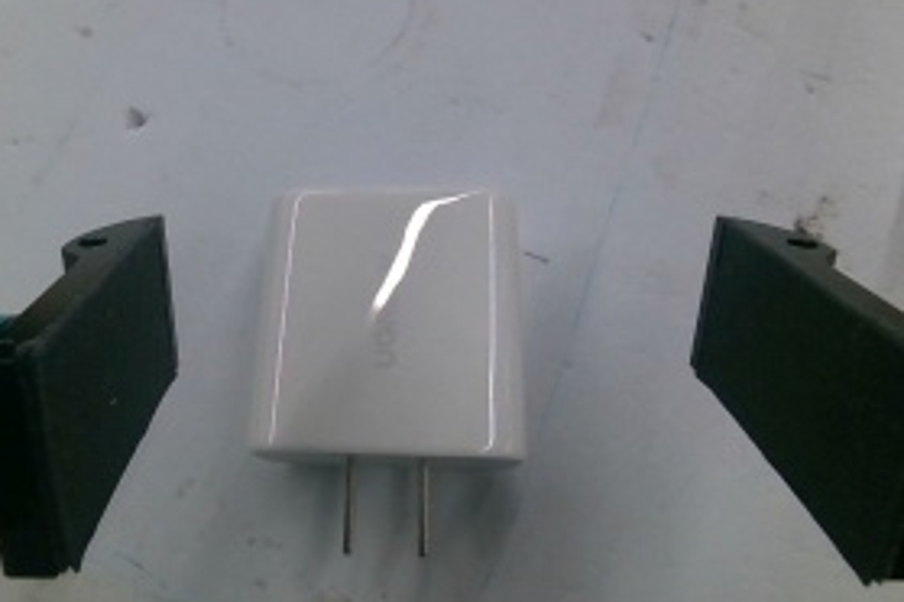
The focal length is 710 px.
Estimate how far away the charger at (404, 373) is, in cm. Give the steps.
True size ≈ 4.5 cm
Edge pixels: (257, 373), (520, 373)
Size in pixels = 520 - 257 = 263 px
Depth = focal length × true size / size in pixels = 710 × 4.5 / 263 = 12.1 cm
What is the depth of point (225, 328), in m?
0.151
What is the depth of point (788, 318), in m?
0.085
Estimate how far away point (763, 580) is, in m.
0.127
